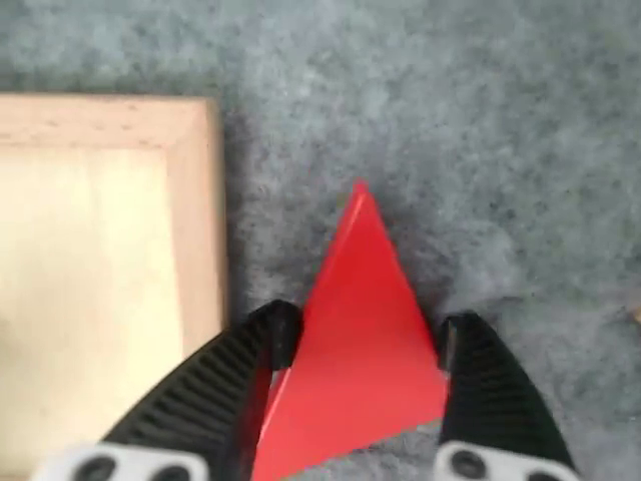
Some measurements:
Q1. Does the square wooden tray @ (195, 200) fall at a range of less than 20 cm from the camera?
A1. Yep

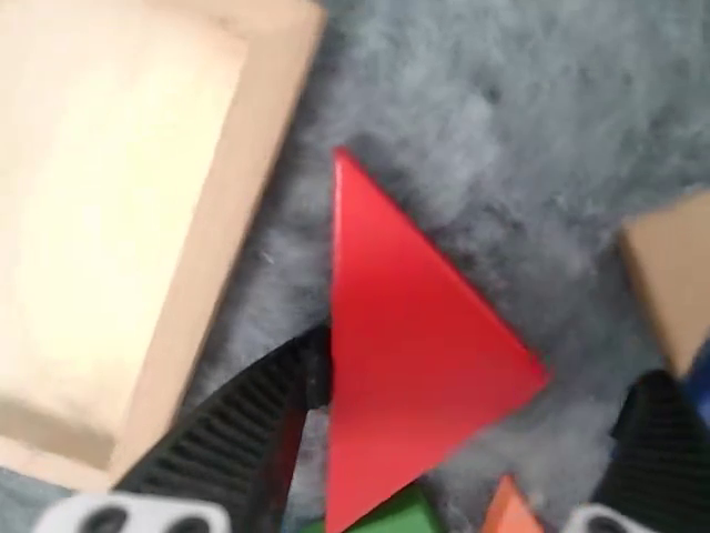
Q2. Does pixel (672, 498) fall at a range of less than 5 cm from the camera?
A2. Nope

